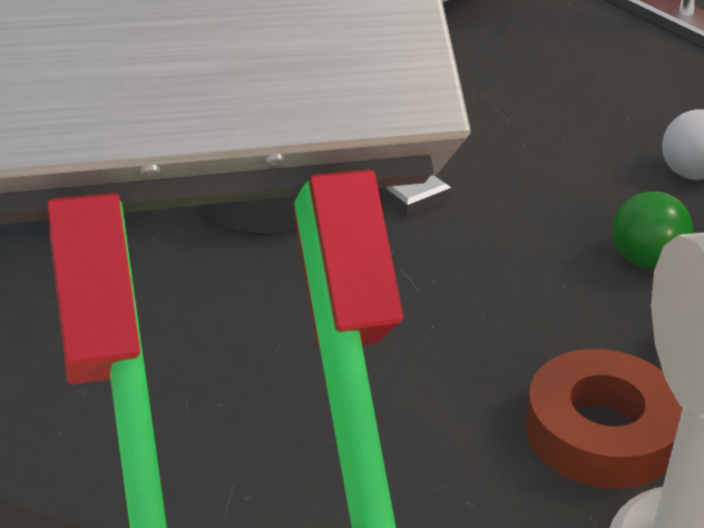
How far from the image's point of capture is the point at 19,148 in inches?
11.75

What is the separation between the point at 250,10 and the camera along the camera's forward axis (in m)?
0.325

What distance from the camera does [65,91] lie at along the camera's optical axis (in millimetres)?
306

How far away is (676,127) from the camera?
65.8 centimetres

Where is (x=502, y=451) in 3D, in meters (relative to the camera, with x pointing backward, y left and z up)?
(-0.500, -0.065, -0.081)

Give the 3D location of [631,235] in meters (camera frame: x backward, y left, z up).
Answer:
(-0.585, -0.140, 0.014)

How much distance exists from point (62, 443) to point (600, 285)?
0.277 metres

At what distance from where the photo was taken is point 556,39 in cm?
81.8

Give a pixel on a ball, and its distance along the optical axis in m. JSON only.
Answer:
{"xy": [698, 144], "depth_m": 0.648}

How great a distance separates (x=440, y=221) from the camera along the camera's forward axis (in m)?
0.639

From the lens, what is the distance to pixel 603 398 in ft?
1.706

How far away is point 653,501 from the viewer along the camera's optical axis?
43.3cm
